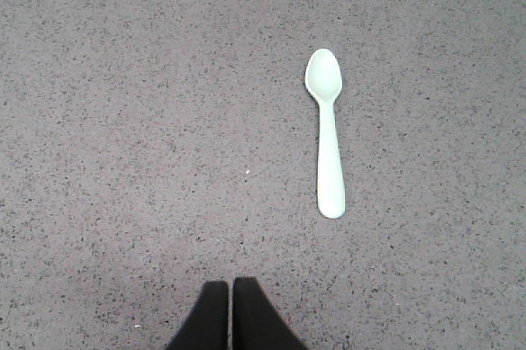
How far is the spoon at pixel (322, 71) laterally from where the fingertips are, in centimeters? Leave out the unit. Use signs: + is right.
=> 8.8
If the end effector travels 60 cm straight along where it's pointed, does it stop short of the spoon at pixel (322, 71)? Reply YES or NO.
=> NO
